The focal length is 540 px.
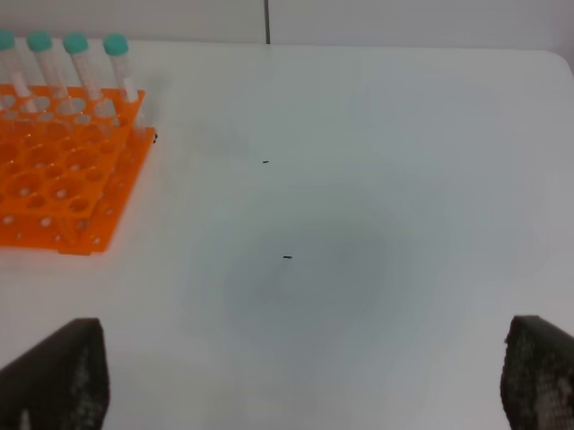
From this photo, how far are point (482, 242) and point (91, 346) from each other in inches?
16.75

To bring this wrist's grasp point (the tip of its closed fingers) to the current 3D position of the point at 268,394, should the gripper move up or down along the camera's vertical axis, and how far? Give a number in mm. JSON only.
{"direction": "down", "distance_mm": 97}

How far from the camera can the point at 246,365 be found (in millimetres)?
403

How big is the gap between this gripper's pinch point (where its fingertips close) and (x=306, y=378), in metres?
0.291

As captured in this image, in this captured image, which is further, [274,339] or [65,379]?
[274,339]

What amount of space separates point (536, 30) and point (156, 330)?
560 millimetres

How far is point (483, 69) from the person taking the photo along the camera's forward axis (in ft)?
2.145

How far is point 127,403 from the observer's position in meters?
0.384

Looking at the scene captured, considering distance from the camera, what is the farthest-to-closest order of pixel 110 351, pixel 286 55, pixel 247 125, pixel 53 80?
1. pixel 286 55
2. pixel 247 125
3. pixel 53 80
4. pixel 110 351

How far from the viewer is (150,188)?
20.45 inches

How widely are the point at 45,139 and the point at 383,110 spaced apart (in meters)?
0.342

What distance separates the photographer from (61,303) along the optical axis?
0.437 metres

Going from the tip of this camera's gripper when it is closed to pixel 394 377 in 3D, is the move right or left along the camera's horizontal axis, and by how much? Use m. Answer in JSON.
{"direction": "right", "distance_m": 0.074}

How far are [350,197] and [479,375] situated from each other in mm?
193

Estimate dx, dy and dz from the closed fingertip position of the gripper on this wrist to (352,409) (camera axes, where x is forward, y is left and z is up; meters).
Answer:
(0.262, -0.042, -0.105)

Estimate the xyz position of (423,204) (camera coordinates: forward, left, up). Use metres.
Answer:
(0.510, -0.125, 0.010)

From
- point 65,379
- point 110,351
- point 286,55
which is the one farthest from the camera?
point 286,55

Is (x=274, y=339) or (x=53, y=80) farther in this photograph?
(x=53, y=80)

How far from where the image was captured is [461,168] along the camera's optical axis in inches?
21.33

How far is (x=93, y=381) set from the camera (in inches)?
4.42

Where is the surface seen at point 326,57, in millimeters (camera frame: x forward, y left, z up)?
(667, -45, 192)

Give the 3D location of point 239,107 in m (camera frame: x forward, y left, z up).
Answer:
(0.602, 0.054, 0.120)

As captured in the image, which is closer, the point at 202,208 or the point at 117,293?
the point at 117,293

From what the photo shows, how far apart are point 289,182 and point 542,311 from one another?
0.803 ft

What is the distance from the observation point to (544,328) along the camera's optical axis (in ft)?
0.359

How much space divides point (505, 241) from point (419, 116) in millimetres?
180

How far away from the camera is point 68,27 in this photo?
68.4cm
